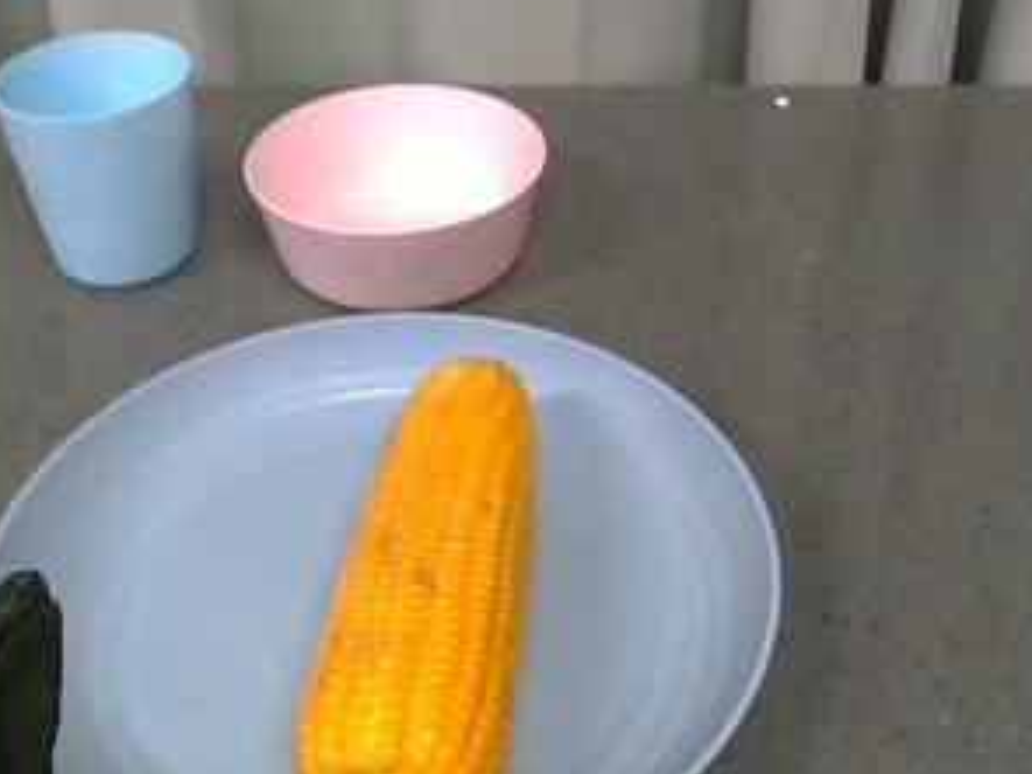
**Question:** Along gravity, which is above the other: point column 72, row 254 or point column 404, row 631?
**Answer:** point column 404, row 631

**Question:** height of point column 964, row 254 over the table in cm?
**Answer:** 0.0

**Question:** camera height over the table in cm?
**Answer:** 30.8

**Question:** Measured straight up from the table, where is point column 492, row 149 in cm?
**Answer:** 3.2

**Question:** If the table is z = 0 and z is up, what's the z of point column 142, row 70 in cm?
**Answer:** 6.8

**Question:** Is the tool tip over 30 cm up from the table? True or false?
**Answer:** false

